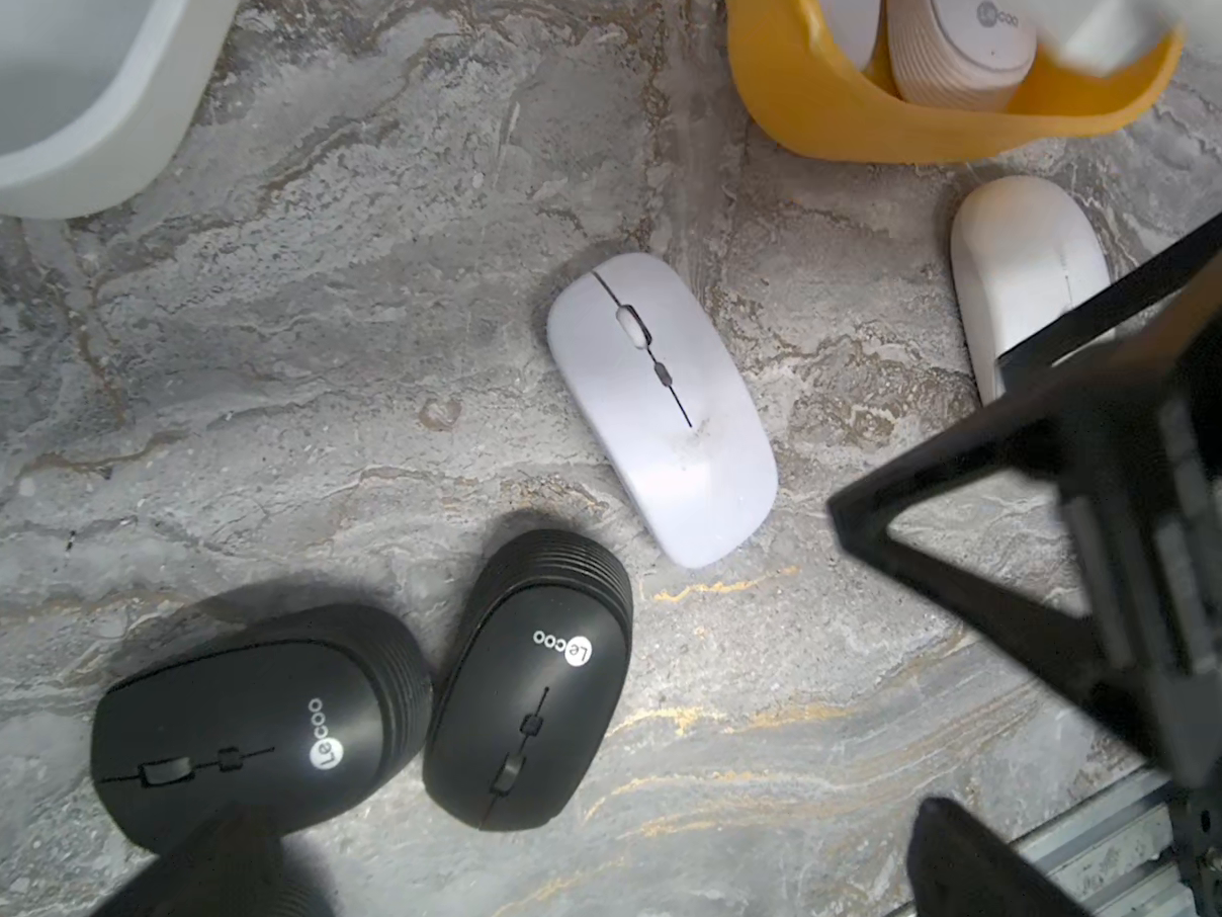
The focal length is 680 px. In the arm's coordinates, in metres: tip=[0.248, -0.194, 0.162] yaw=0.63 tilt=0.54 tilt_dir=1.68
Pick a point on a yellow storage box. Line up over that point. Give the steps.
Yellow storage box: at (846, 102)
Going straight down, the gripper lands at: (481, 631)
Error right in the image ≈ 0.113 m
Error up in the image ≈ 0.158 m
Image right, in the arm's axes = (cos(yaw), sin(yaw)) = (cos(0.63), sin(0.63)) = (0.808, 0.589)
Image up, in the arm's axes = (-sin(yaw), cos(yaw)) = (-0.589, 0.808)
Move = error right × image right + error up × image up = 0.113 × (0.808, 0.589) + 0.158 × (-0.589, 0.808) = (-0.002, 0.194) m
New position = tip + move = (0.248, -0.194) + (-0.002, 0.194) = (0.246, 0.000) m
Length of the move = √((-0.002)² + 0.194²) = 0.194 m
Already lined up (within 0.02 m)? 0.194 ≥ 0.02, so no
